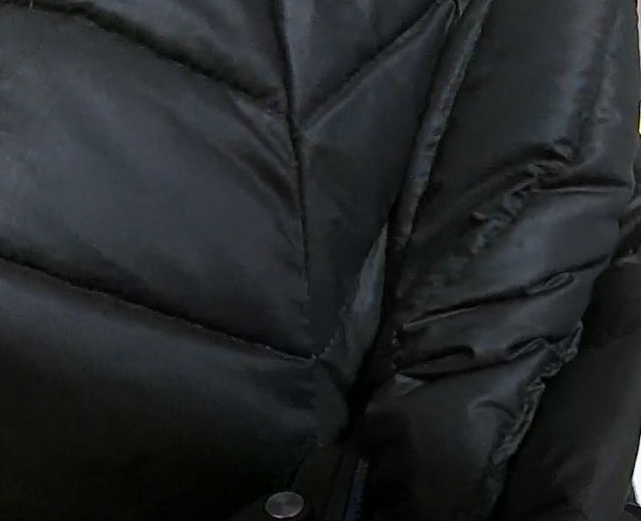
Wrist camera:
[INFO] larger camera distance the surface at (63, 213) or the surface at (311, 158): surface at (311, 158)
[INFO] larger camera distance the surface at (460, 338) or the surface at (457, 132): surface at (457, 132)
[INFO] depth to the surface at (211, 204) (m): 0.11
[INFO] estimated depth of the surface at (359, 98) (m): 0.13
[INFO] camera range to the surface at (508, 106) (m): 0.11
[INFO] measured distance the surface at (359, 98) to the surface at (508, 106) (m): 0.04
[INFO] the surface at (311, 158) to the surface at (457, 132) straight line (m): 0.04
